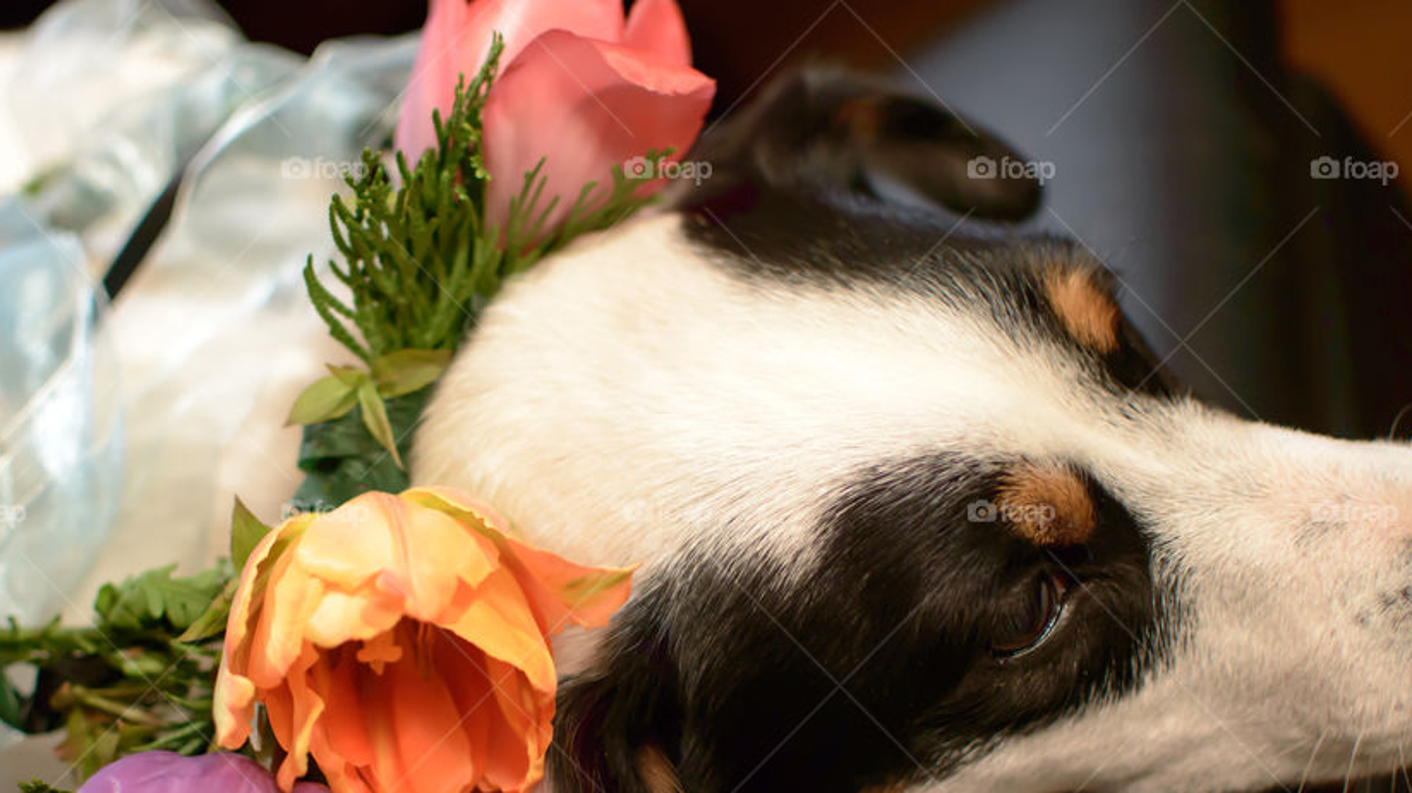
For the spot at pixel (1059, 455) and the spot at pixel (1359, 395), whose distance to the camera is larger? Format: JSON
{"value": "spot at pixel (1359, 395)"}
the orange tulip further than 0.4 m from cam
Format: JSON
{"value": false}
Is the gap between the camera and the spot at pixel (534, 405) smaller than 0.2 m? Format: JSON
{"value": false}
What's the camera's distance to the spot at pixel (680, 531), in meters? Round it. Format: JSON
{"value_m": 0.29}
